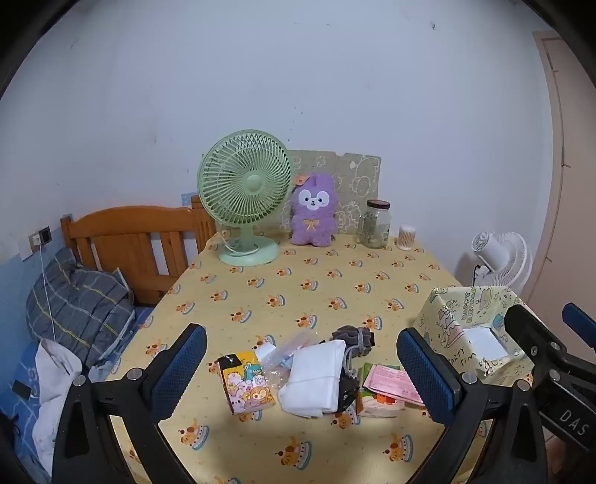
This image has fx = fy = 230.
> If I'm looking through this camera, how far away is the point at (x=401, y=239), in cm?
About 67.8 centimeters from the camera.
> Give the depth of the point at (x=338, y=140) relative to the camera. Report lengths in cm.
The camera is 64.7 centimeters from the point at (x=338, y=140).
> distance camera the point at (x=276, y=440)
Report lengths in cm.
Looks like 19.4 centimeters.
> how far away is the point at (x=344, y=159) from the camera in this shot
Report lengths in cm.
The point at (x=344, y=159) sits about 67.5 centimeters away.
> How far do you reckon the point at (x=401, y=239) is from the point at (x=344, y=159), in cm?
Around 31.3 centimeters, point to point.
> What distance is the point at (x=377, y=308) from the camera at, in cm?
41.8 centimeters from the camera.
